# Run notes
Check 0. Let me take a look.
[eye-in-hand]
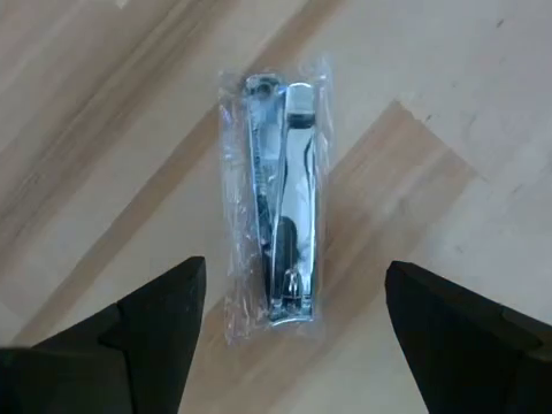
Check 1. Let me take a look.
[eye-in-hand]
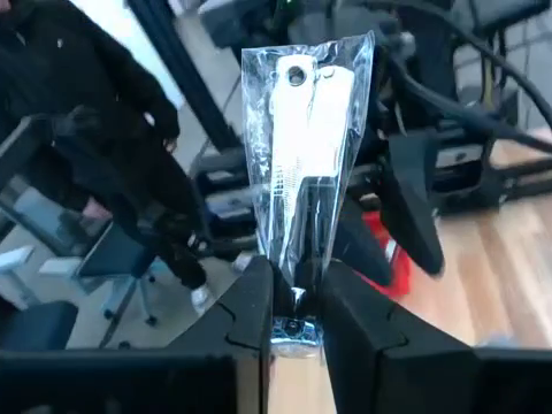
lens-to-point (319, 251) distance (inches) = 3.9
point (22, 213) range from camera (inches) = 75.9
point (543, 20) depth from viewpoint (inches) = 105.0
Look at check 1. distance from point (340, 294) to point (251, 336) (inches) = 1.0
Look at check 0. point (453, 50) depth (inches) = 4.9
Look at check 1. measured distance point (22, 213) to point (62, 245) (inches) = 10.6
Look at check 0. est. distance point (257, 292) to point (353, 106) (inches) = 2.7
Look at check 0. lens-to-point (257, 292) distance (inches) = 4.9
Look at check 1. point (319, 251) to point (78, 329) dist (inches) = 96.7
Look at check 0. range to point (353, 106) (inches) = 4.8
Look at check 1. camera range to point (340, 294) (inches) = 3.2
